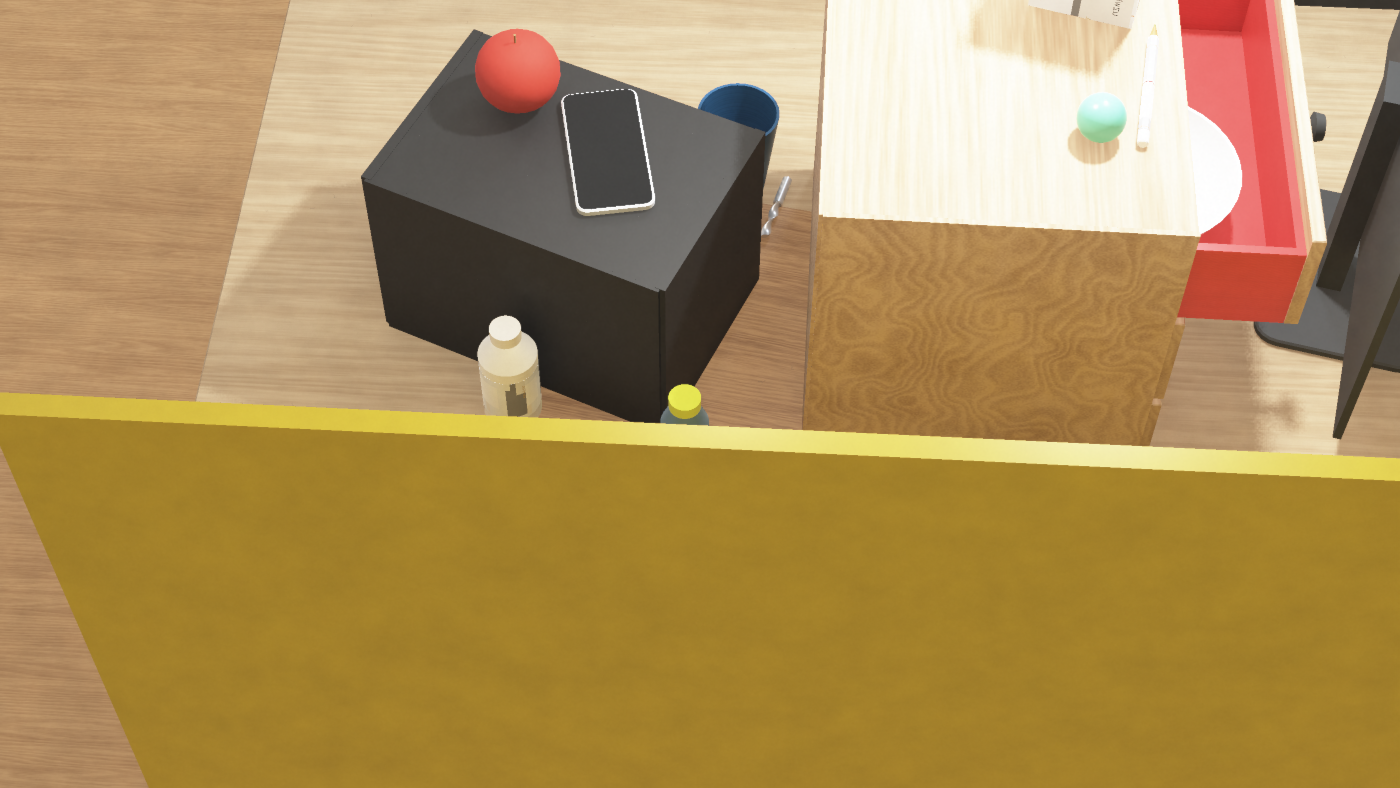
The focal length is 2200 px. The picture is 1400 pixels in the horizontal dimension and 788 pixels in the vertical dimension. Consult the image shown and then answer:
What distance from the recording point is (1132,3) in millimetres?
1942

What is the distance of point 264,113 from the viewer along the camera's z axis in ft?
7.87

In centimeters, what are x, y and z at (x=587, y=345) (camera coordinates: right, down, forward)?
(-10.7, -4.6, 208.6)

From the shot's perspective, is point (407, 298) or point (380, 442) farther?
point (407, 298)

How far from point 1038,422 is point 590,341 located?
427 millimetres

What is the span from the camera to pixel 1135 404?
6.605 feet

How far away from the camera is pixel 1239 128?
80.89 inches

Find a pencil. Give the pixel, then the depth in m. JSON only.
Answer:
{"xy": [1148, 89], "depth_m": 1.909}

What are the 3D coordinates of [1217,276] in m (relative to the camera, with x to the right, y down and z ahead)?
(0.442, -0.100, 1.877)

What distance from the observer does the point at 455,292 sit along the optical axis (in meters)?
2.12

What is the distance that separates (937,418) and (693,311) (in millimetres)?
251

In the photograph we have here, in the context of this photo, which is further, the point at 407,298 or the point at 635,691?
the point at 407,298

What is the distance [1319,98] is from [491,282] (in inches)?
38.15

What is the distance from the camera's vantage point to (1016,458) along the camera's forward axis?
5.231 ft

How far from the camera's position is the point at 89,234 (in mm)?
3523

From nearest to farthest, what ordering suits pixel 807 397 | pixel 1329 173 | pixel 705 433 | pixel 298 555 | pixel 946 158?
1. pixel 705 433
2. pixel 298 555
3. pixel 946 158
4. pixel 807 397
5. pixel 1329 173

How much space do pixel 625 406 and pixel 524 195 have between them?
0.24 meters

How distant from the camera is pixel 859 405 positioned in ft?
6.70
